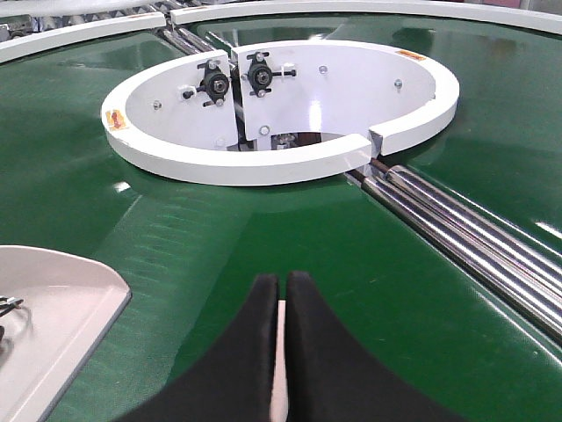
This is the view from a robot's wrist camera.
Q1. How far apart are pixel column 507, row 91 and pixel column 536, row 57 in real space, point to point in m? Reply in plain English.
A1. My estimate is 0.262 metres.

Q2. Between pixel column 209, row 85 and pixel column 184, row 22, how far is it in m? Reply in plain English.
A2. Best guess: 0.574 metres.

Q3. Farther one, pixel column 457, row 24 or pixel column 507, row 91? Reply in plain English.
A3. Pixel column 457, row 24.

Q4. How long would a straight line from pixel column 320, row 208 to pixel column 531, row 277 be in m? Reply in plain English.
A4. Roughly 0.235 metres in a straight line.

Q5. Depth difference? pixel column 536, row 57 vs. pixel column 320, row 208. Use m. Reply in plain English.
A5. Roughly 0.475 metres.

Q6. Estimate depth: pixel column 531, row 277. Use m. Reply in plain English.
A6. About 0.435 metres from the camera.

